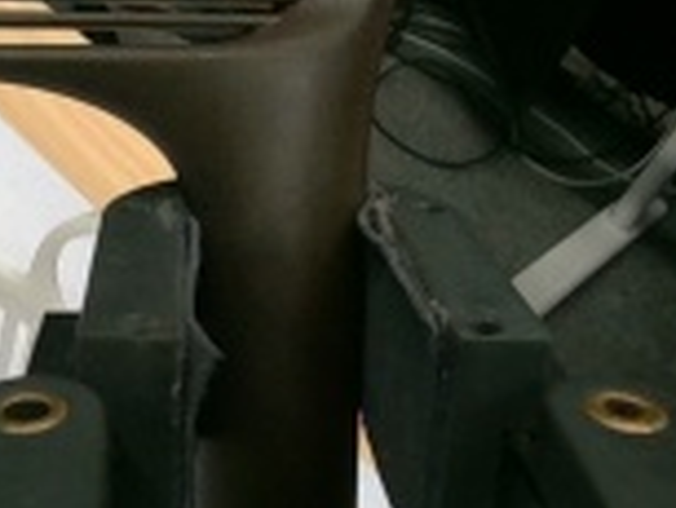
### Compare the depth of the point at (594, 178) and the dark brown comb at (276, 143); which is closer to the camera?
dark brown comb at (276, 143)

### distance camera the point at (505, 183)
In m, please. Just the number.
1.7

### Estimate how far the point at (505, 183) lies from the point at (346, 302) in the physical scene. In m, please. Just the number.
1.7

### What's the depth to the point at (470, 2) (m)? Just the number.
1.8

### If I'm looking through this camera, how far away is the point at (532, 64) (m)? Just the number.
1.6

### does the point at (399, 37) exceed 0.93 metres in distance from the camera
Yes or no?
Yes

